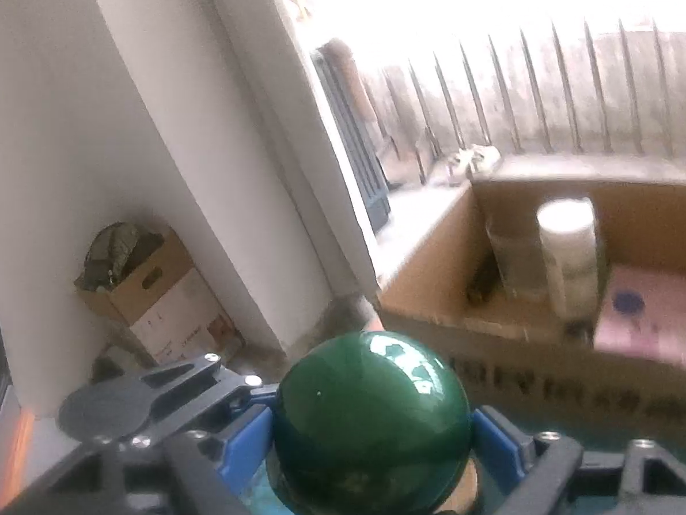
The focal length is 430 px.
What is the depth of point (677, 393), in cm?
21.5
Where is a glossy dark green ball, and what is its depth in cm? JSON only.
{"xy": [372, 428], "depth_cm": 11.0}
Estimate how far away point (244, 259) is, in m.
1.188
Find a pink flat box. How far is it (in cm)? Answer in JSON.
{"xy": [663, 318], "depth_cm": 34.2}
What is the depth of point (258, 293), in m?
1.247
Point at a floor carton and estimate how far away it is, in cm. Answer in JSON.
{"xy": [156, 289], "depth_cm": 119.1}
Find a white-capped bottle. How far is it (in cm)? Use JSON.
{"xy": [568, 255], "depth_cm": 35.5}
